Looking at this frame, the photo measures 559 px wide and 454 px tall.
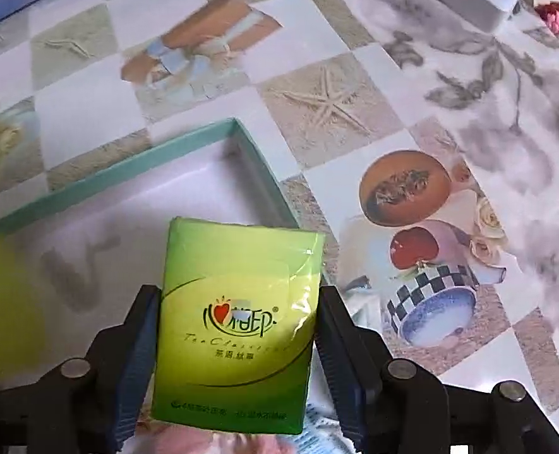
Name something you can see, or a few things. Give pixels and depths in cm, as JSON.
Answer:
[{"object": "teal-rimmed tray", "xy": [252, 155], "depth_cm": 17.2}, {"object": "green tissue pack", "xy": [237, 316], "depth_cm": 10.6}]

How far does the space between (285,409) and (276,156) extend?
13.2 cm

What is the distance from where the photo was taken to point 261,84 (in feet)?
0.695

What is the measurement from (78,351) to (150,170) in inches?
3.83

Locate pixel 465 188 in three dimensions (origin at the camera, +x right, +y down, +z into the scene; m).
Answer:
(0.103, -0.019, 0.195)

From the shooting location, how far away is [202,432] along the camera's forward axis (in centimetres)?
12.0

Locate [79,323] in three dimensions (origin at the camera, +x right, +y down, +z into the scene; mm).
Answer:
(-97, 50, 169)

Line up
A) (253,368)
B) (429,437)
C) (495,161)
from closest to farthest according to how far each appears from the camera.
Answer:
(429,437) < (253,368) < (495,161)

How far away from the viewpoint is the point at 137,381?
8.5 cm

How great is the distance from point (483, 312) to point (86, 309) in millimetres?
199

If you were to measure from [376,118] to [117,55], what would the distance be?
16.5 centimetres

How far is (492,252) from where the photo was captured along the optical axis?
18.6 cm

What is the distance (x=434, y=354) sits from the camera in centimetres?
17.2

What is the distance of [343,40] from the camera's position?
0.222 metres

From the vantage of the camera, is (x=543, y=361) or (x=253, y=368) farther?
(x=543, y=361)

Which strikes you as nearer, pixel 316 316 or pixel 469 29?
pixel 316 316

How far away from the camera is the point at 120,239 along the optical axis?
182mm

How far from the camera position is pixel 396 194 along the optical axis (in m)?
0.194
